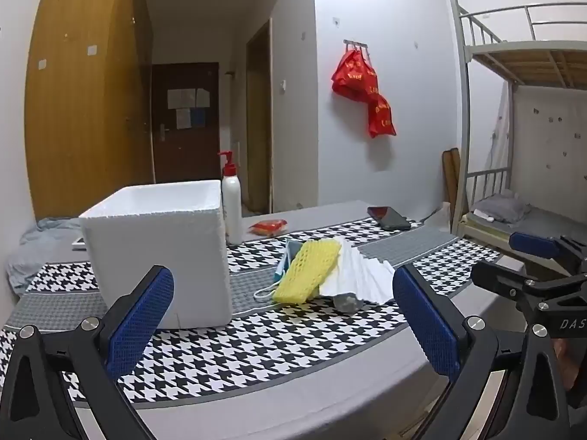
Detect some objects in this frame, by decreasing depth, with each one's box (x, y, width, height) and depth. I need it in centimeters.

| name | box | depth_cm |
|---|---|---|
| brown door | [151, 63, 70, 120] | 375.5 |
| brown door | [246, 22, 26, 191] | 283.6 |
| red plastic bag | [331, 48, 65, 90] | 146.8 |
| gray pillow | [471, 190, 60, 33] | 126.5 |
| black smartphone | [367, 206, 44, 25] | 65.4 |
| red snack packet | [248, 219, 39, 18] | 60.1 |
| white pump bottle | [219, 151, 24, 94] | 53.5 |
| blue face mask | [253, 240, 50, 62] | 46.9 |
| white cloth | [319, 237, 76, 68] | 38.0 |
| yellow mesh sponge | [273, 239, 67, 65] | 37.2 |
| white foam box | [79, 181, 153, 148] | 26.6 |

